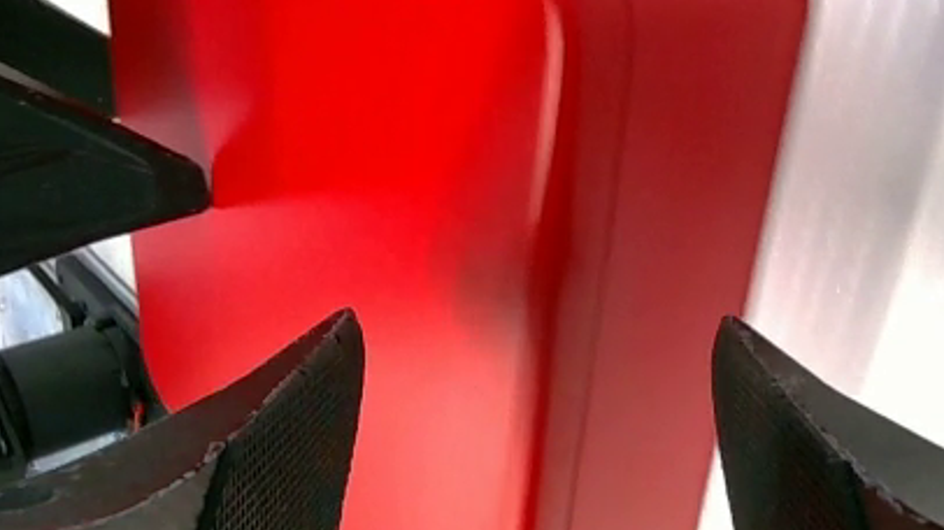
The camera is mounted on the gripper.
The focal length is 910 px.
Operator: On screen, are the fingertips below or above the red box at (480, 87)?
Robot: below
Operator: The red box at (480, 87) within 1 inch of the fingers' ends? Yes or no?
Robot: no
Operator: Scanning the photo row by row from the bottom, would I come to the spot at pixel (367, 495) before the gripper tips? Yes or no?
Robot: yes
